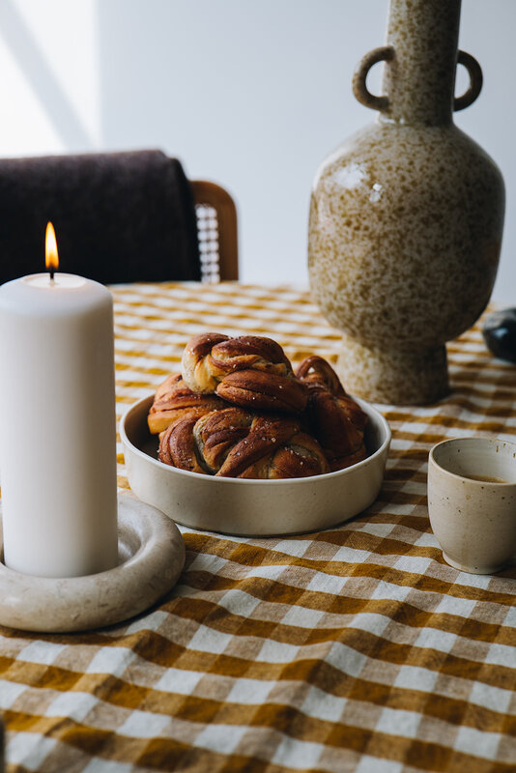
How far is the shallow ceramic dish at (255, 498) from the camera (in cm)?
66.7
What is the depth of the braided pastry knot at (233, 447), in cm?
66.7
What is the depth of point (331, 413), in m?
0.71
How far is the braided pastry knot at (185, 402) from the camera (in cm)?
71.2
